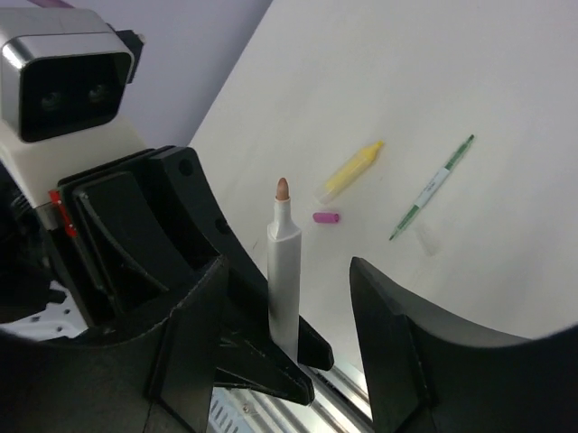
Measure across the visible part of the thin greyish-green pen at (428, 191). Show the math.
True size ≈ 13.8 cm
Endpoints: (390, 240), (473, 135)
Size in pixels = √((473 − 390)² + (240 − 135)²) = 134 px
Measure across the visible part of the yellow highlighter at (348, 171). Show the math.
True size ≈ 10.4 cm
Endpoints: (317, 200), (382, 142)
Size in pixels = √((382 − 317)² + (200 − 142)²) = 87 px
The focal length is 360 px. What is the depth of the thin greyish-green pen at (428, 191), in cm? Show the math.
Depth = focal length × true size / size in pixels = 360 × 13.8 / 134 = 37.1 cm
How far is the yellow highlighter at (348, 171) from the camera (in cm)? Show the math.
Depth = focal length × true size / size in pixels = 360 × 10.4 / 87 = 43.0 cm
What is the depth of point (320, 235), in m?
0.43
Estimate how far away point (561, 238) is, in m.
0.30
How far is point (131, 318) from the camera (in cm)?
8.5
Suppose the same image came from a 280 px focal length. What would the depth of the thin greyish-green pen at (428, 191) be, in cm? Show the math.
Depth = focal length × true size / size in pixels = 280 × 13.8 / 134 = 28.8 cm
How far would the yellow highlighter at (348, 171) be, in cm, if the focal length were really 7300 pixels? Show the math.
Depth = focal length × true size / size in pixels = 7300 × 10.4 / 87 = 872.6 cm
